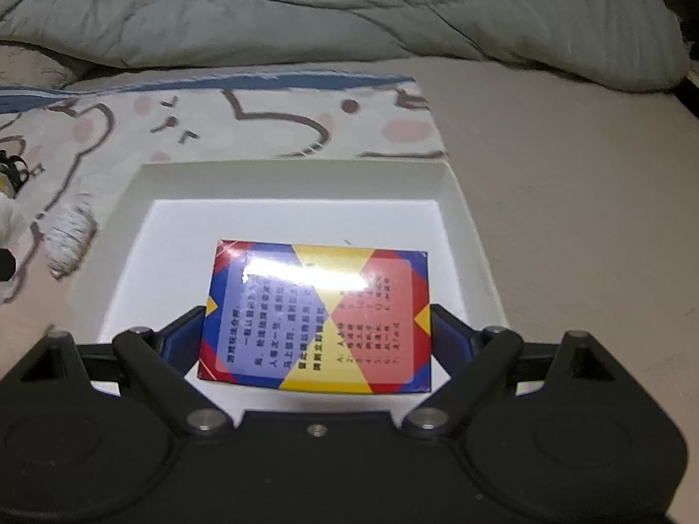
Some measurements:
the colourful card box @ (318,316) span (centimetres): 7.7
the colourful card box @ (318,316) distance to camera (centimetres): 12.4
